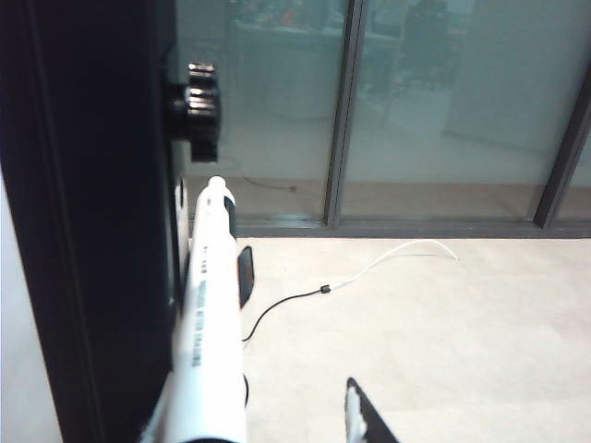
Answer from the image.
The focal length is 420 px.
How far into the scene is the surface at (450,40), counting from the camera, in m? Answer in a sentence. Judging by eye, the surface at (450,40) is 1.65 metres from the camera.
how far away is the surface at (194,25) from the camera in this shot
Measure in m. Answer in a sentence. The z-distance from the camera to the surface at (194,25) is 1.53 metres.
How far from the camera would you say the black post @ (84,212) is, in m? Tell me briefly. The camera depth at the black post @ (84,212) is 0.09 metres.
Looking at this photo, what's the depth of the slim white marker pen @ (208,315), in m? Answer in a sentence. The slim white marker pen @ (208,315) sits 0.10 metres from the camera.
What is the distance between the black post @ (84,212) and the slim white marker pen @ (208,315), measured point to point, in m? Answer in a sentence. The actual distance between the black post @ (84,212) and the slim white marker pen @ (208,315) is close to 0.04 metres.
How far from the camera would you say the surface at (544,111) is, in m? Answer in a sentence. Looking through the camera, the surface at (544,111) is about 1.85 metres away.
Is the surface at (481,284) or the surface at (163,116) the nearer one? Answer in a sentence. Between the surface at (481,284) and the surface at (163,116), the one more in the foreground is the surface at (163,116).
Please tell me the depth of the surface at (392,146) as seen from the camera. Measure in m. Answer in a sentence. Measured from the camera, the surface at (392,146) is 1.84 metres away.
